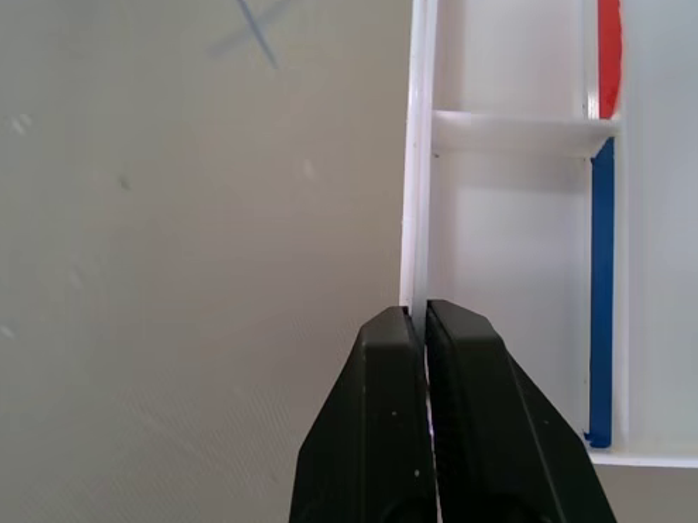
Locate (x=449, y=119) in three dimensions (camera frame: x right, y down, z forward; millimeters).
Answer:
(22, -32, 123)

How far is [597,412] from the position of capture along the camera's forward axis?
11.8cm

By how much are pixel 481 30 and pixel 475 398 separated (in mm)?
101

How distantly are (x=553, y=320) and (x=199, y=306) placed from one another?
82 mm

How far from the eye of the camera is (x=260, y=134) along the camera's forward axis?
0.14 metres

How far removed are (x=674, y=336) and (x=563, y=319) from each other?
26 mm

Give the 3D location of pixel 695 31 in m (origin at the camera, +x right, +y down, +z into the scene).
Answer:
(0.087, -0.057, 0.135)

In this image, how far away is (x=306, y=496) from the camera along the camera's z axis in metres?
0.06

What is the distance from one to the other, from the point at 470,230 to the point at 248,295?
54 mm

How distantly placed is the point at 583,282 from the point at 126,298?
0.353ft

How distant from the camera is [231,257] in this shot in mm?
136

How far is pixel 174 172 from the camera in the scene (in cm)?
14.2

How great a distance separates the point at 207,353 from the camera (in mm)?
130

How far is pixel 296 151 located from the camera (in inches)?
5.63

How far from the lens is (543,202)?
12.8cm

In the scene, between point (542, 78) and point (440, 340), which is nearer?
point (440, 340)

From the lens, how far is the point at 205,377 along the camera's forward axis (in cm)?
12.9

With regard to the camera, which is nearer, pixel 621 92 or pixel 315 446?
pixel 315 446

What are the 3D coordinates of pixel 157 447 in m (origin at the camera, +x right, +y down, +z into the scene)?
(-0.044, 0.042, 0.127)

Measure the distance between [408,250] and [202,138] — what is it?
0.232ft
